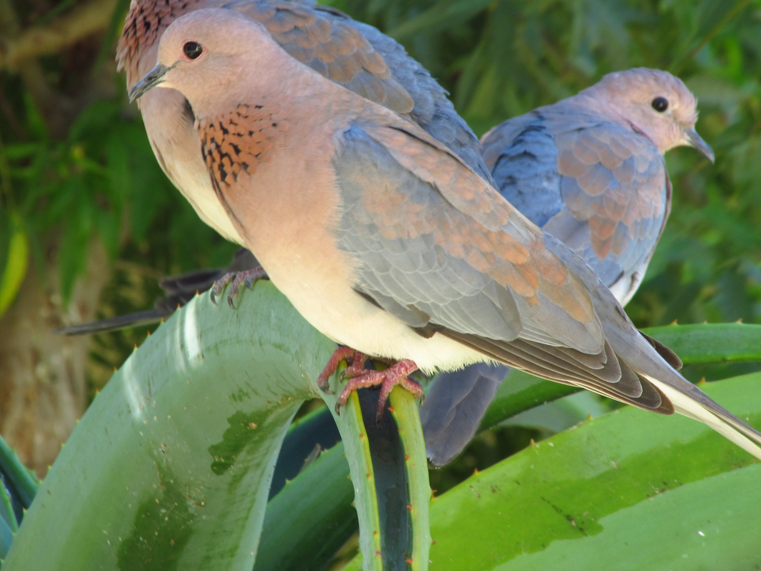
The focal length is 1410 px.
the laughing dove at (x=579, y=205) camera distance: 52.1 centimeters.
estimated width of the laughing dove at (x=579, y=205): 7.5 centimeters.
